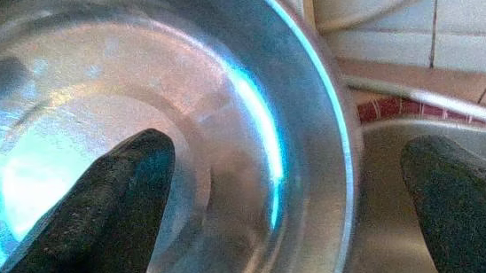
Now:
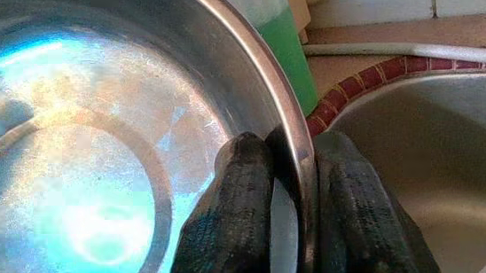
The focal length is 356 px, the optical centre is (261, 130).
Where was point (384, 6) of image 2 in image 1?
[386, 48]
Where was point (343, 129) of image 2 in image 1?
hidden
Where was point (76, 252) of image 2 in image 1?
hidden
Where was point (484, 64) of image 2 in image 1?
[471, 118]
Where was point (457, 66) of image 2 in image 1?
[446, 116]
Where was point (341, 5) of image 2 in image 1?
[347, 40]
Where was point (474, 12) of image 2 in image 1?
[466, 69]
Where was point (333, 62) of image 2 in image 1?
hidden
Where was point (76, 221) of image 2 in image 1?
hidden
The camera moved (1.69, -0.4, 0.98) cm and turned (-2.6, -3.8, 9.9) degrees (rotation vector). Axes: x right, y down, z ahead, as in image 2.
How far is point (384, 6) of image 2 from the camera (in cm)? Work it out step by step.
Match in image 1: (386, 48)
Lens distortion: small
Without the rotation = (386, 48) rotated by (2.6, 3.8, -9.9) degrees = (397, 5)
Shift in x = 397 - 384 = 13 px
Pixels from centre = 397 - 261 = 136 px
Depth = (focal length * move right - pixels from centre * move ahead) / shift = (356 * 1.69 - 136 * 0.98) / 13 = (601.64 - 133.28) / 13 = 468.36 / 13 = 36.0 cm
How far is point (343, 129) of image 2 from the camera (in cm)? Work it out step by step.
Match in image 1: hidden, so can't triangulate
Estimated depth ~ 29.1 cm
